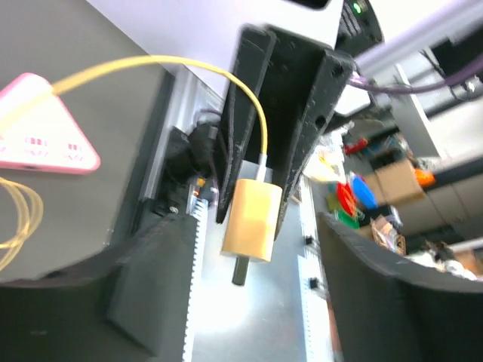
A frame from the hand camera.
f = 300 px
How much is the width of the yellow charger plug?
2.8 centimetres
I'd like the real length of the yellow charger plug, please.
4.2 centimetres
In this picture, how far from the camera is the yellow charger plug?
16.3 centimetres
